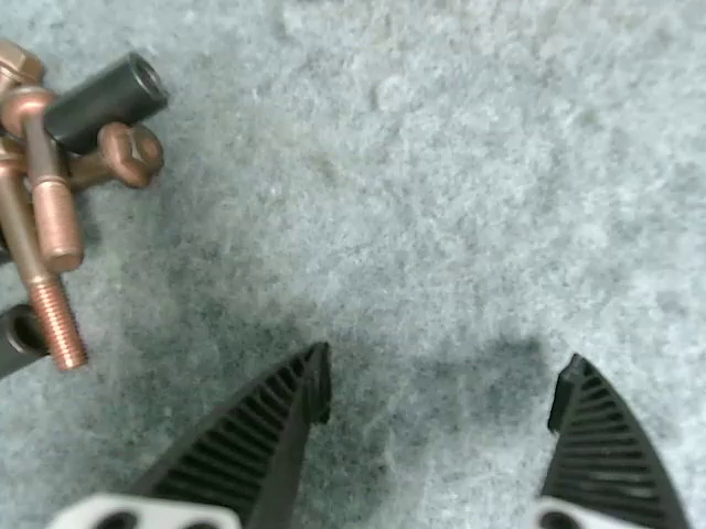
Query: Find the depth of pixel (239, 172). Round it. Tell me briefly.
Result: Approximately 6 inches.
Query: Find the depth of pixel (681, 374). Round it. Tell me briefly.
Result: Approximately 5 inches.
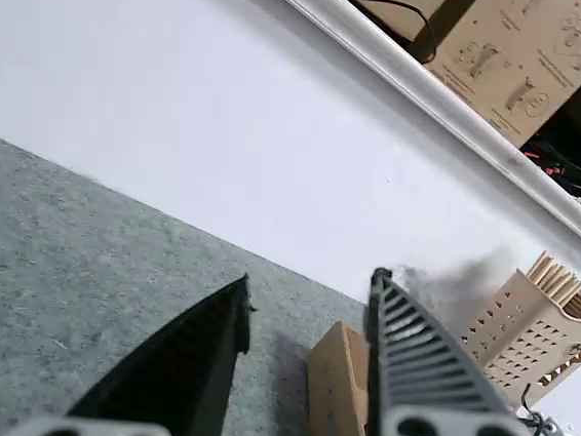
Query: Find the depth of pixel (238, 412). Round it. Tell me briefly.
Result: Approximately 12 inches.
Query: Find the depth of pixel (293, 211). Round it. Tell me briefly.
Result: Approximately 21 inches.
